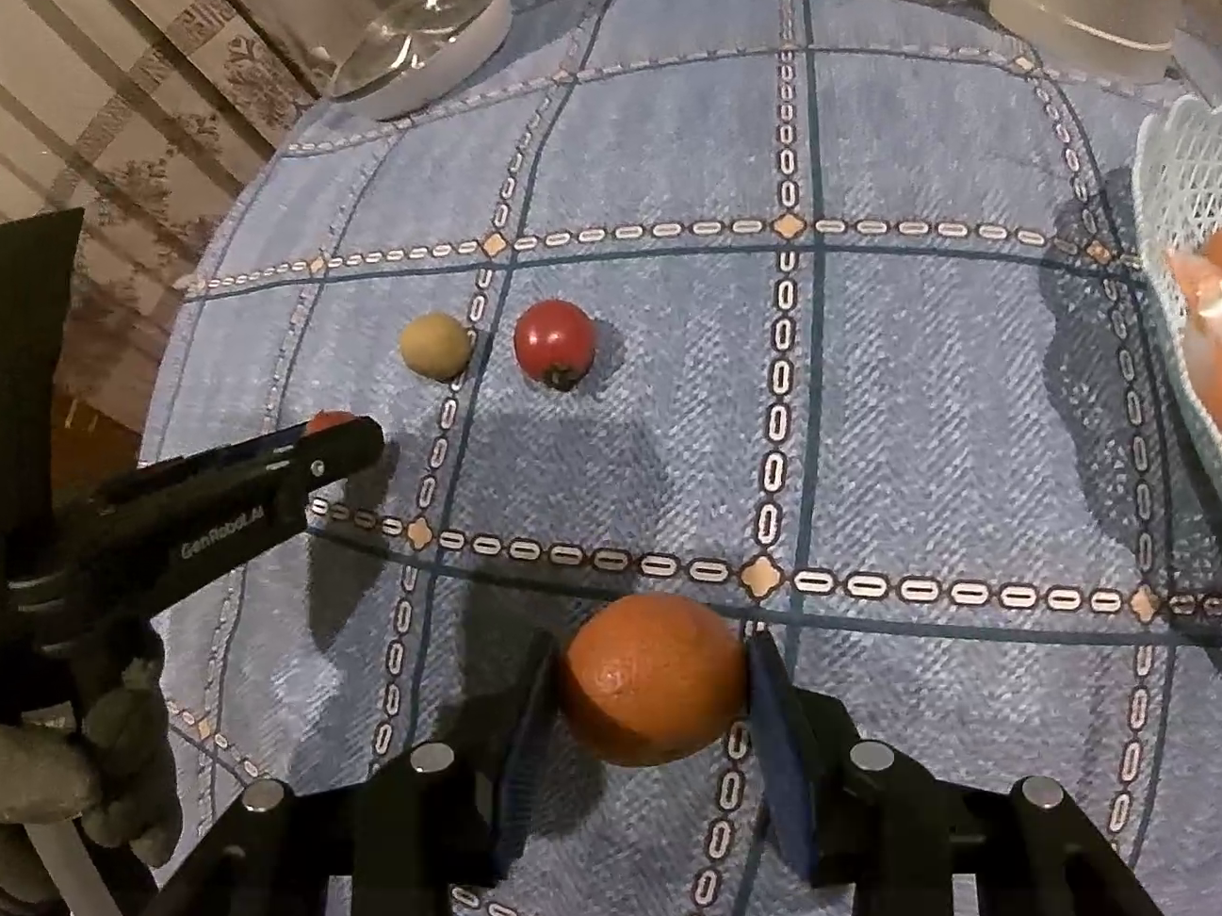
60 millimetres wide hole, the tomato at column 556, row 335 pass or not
yes
